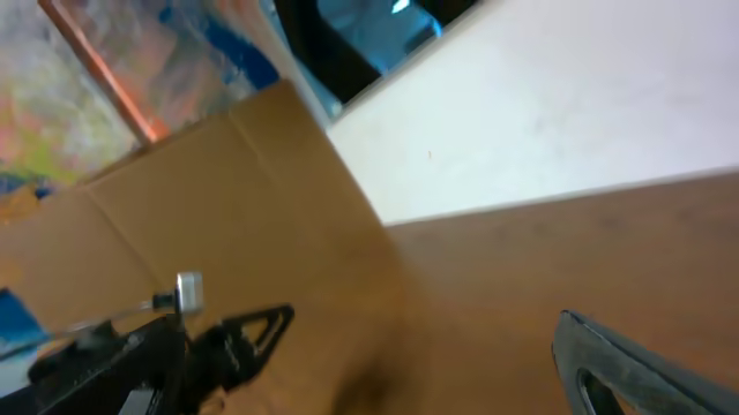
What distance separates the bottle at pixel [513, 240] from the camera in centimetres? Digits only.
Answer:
not visible
